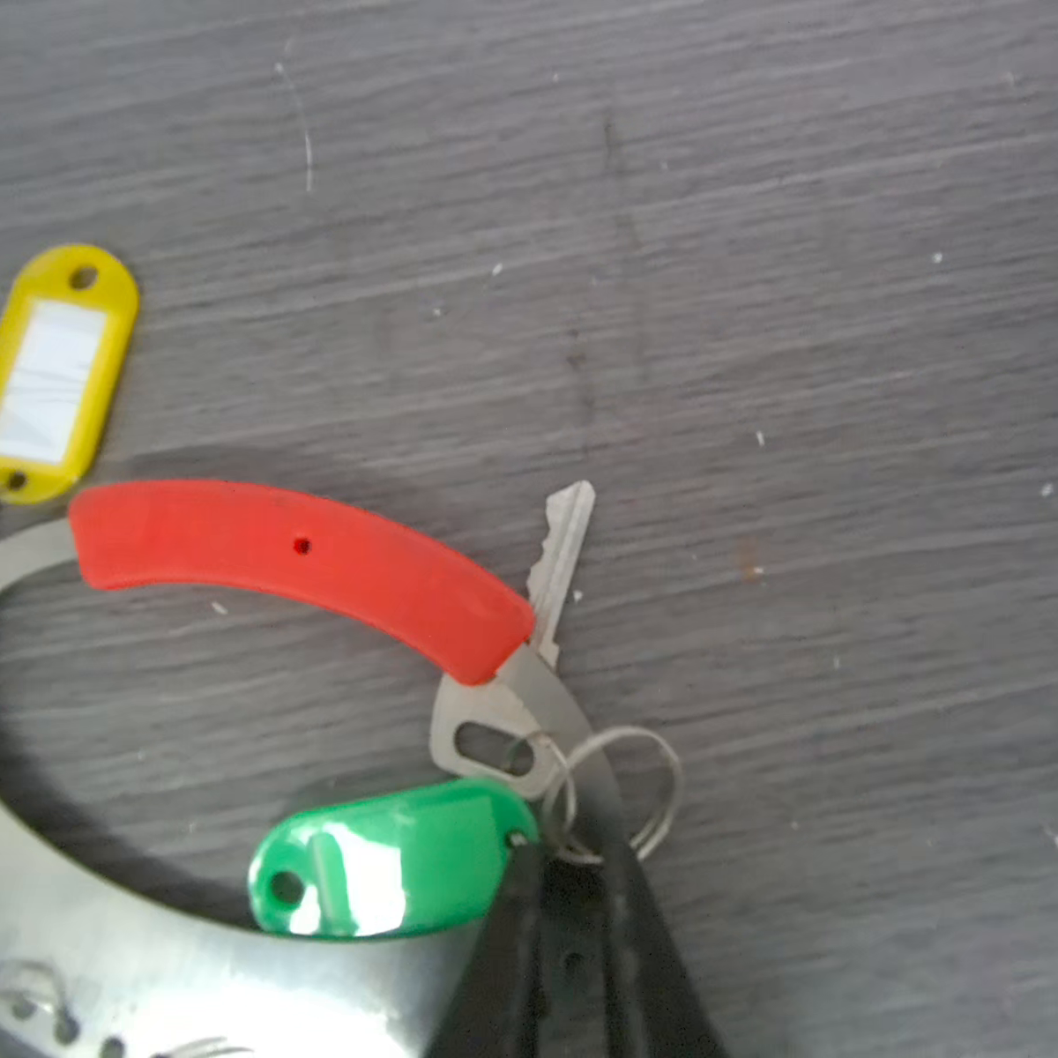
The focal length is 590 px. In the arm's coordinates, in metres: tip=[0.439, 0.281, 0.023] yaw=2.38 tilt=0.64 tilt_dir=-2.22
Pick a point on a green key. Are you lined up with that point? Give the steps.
Green key: at (389, 865)
Where the gripper would land if it went straight down: (572, 861)
Offset right in the picture ≈ -0.029 m
Offset up in the picture ≈ 0.000 m
Picture right, in the arm's axes = (cos(yaw), sin(yaw)) = (cos(2.38), sin(2.38)) = (-0.724, 0.690)
Picture up, in the arm's axes = (-sin(yaw), cos(yaw)) = (-0.690, -0.724)
Move = offset right × picture right + offset up × picture up = -0.029 × (-0.724, 0.690) + 0.000 × (-0.690, -0.724) = (0.021, -0.020) m
Target = tip + move = (0.439, 0.281) + (0.021, -0.020) = (0.460, 0.261) m
Distance to move = √(0.021² + (-0.020)²) = 0.029 m
Lined up (within 0.02 m)? 0.029 ≥ 0.02, so no
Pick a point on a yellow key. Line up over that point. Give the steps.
Yellow key: at (60, 346)
Where the gripper would land if it went straight down: (572, 861)
Offset right in the picture ≈ -0.096 m
Offset up in the picture ≈ 0.086 m
Picture right, in the arm's axes = (cos(yaw), sin(yaw)) = (cos(2.38), sin(2.38)) = (-0.724, 0.690)
Picture up, in the arm's axes = (-sin(yaw), cos(yaw)) = (-0.690, -0.724)
Move = offset right × picture right + offset up × picture up = -0.096 × (-0.724, 0.690) + 0.086 × (-0.690, -0.724) = (0.010, -0.129) m
Target = tip + move = (0.439, 0.281) + (0.010, -0.129) = (0.449, 0.152) m
Distance to move = √(0.010² + (-0.129)²) = 0.129 m
Already lined up (within 0.02 m)? 0.129 ≥ 0.02, so no
